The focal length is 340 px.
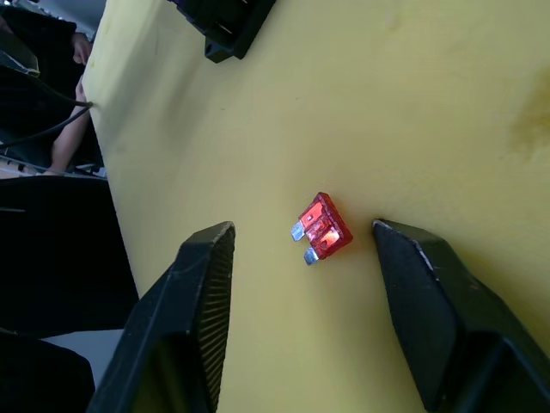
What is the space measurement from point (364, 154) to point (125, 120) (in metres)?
0.280

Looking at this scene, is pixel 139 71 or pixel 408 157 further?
pixel 139 71

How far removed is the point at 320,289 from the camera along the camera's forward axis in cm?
10.7

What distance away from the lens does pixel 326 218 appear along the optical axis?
0.340 feet

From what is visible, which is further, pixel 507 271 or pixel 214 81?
pixel 214 81

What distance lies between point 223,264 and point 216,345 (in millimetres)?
23

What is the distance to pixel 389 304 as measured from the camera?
3.57 inches

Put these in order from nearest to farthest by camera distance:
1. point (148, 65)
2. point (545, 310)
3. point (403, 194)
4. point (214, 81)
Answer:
point (545, 310), point (403, 194), point (214, 81), point (148, 65)

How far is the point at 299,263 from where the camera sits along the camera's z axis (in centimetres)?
11.5

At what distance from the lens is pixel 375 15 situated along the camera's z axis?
108 mm

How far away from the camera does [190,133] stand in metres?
0.201

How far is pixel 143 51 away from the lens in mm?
308

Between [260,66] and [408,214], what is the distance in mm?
104

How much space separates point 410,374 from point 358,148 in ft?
0.209

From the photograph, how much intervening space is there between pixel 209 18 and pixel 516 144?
0.449ft

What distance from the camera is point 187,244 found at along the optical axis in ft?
0.256

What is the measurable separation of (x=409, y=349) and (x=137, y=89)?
30.3 cm

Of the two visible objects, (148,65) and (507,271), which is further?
(148,65)

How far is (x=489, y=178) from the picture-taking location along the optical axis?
77 mm

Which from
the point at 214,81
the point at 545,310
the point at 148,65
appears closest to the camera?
the point at 545,310

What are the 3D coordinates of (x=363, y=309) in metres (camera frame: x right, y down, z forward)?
(0.025, 0.030, 0.093)

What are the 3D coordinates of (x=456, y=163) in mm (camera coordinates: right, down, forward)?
(45, -10, 83)

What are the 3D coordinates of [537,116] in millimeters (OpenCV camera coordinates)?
(58, -19, 73)
